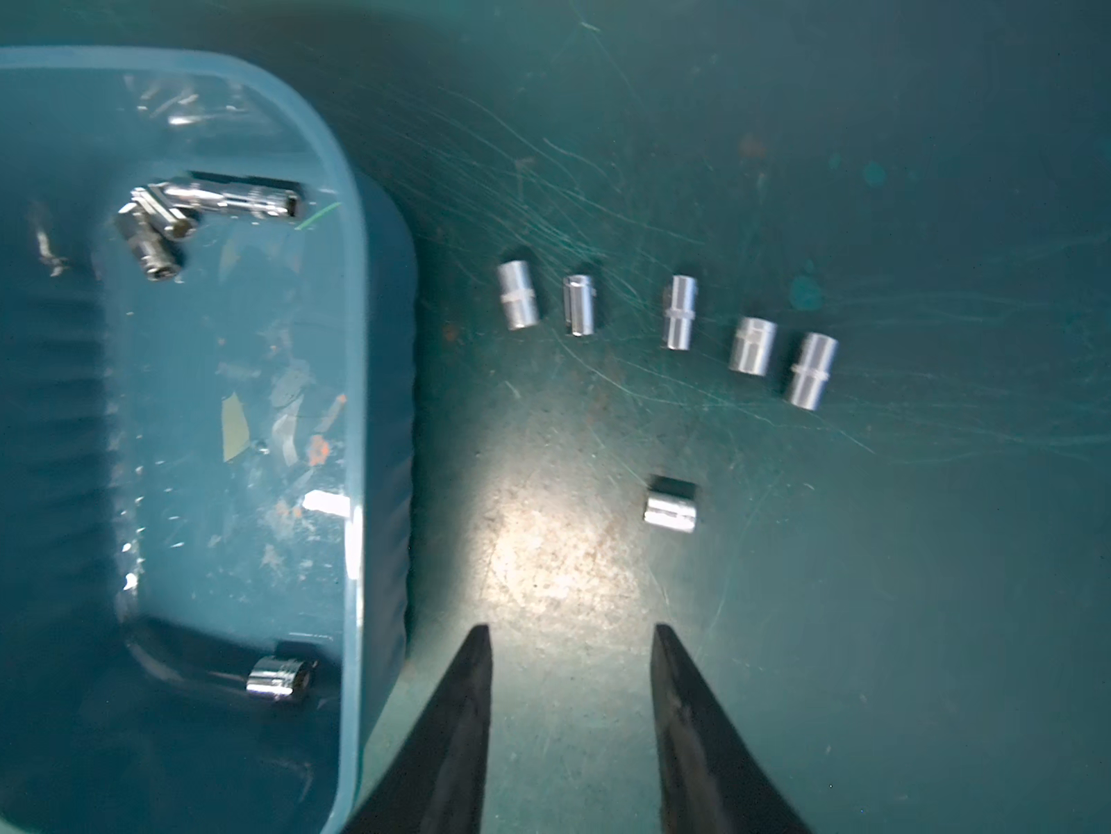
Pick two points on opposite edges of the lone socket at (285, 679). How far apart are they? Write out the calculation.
Physical span ≈ 2.7 cm
Opposite edges: (248, 677), (309, 681)
Span in pixels = √((309 − 248)² + (681 − 677)²) = 61 px
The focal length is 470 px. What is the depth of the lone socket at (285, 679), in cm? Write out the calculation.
Depth = focal length × physical span / span in pixels = 470 × 2.7 / 61 = 20.8 cm
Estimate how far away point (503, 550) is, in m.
0.201
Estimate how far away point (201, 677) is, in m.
0.221
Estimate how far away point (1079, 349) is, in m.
0.169
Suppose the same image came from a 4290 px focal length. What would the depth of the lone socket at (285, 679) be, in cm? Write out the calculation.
Depth = focal length × physical span / span in pixels = 4290 × 2.7 / 61 = 189.9 cm
